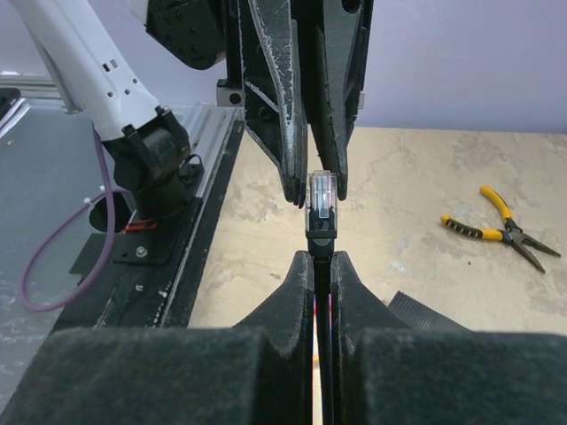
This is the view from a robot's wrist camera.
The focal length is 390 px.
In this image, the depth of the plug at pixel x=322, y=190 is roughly 13.7 cm.
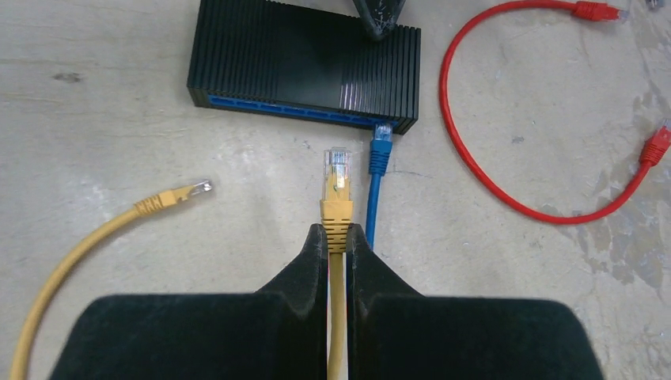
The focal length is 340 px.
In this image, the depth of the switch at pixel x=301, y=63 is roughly 20.9 cm.
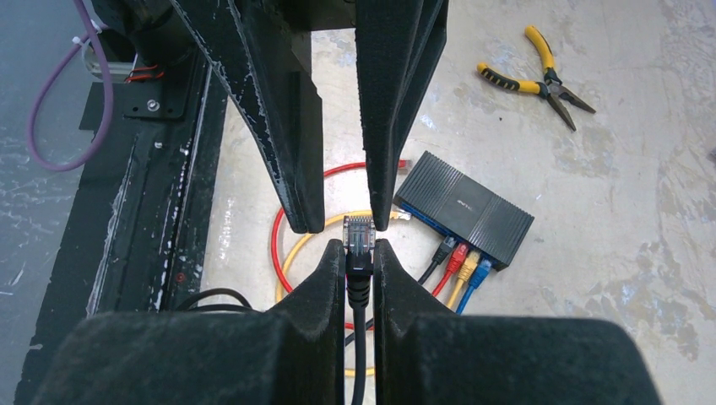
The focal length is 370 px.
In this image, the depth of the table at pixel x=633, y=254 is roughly 41.5 cm.
